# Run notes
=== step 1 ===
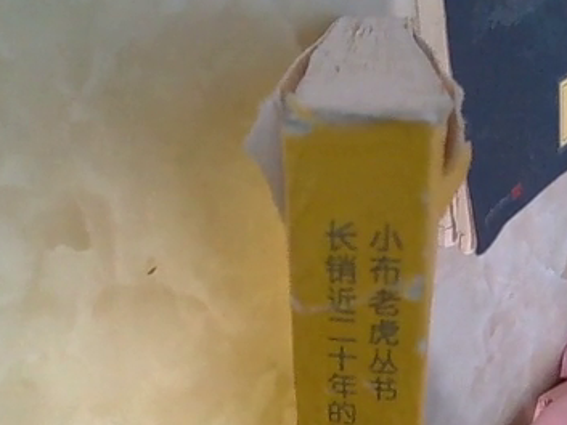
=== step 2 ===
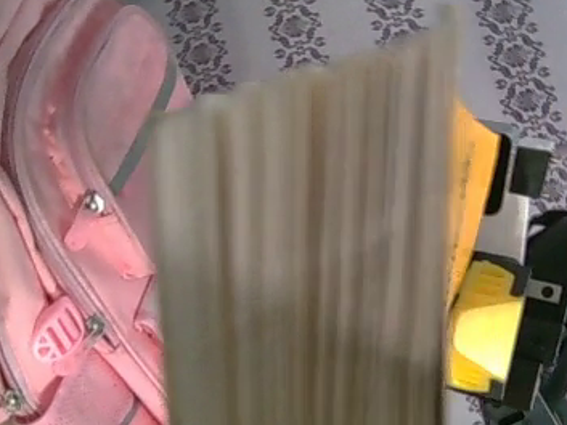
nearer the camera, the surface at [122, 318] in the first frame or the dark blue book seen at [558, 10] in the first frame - the surface at [122, 318] in the first frame
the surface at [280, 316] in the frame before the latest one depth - 19.9 centimetres
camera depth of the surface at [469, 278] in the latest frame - 26.5 centimetres
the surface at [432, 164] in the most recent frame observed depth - 6.3 centimetres
